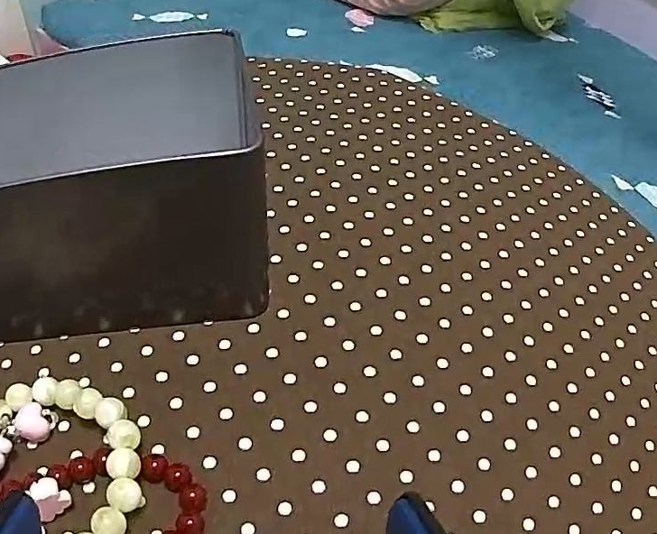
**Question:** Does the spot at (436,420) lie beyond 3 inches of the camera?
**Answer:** Yes

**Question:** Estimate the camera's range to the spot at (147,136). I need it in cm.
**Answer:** 23.3 centimeters

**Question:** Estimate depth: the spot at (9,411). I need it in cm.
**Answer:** 14.9 centimeters

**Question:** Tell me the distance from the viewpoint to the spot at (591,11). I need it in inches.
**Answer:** 52.4 inches

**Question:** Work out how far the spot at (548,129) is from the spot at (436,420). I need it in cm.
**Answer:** 84.0 centimeters

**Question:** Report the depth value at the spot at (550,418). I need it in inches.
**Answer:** 6.9 inches

